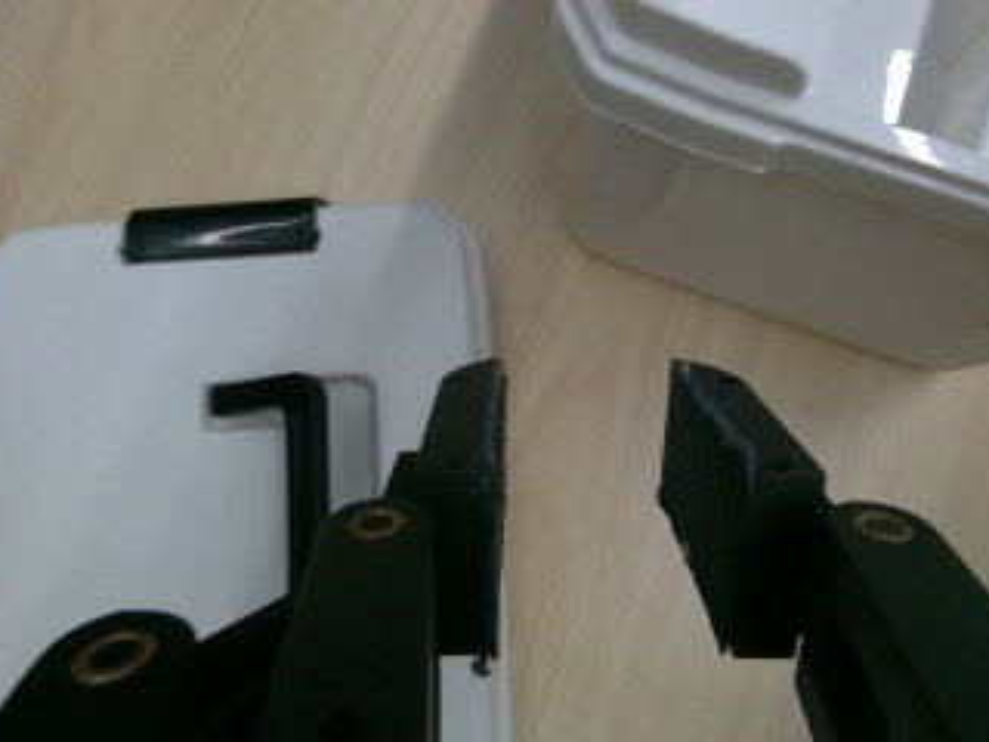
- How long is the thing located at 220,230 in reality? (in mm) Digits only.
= 69
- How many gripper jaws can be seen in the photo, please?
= Two
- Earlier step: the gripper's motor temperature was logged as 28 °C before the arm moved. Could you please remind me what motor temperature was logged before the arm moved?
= 28 °C
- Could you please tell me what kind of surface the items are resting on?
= A light wood-grain surface
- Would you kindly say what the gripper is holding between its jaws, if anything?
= Nothing, it's empty
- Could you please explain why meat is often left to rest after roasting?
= Resting helps the meat retain its juices when it is sliced.
